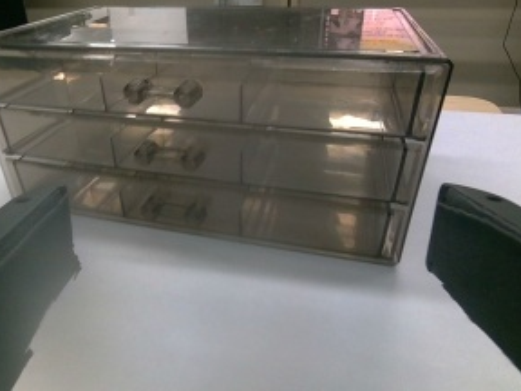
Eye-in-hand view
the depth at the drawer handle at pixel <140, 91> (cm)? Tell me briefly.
Roughly 18.2 centimeters from the viewpoint.
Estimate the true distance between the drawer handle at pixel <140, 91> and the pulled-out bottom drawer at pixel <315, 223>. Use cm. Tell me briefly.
Just about 10.7 centimeters.
